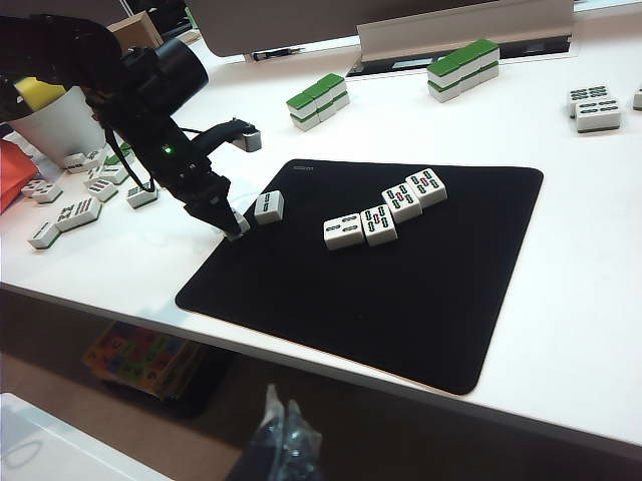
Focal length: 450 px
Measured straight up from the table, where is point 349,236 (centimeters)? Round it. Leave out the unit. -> 2
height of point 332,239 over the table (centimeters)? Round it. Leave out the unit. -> 2
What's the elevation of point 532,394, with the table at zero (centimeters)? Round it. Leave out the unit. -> 0
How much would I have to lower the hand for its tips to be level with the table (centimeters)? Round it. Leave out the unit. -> 27
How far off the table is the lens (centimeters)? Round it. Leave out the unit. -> 35
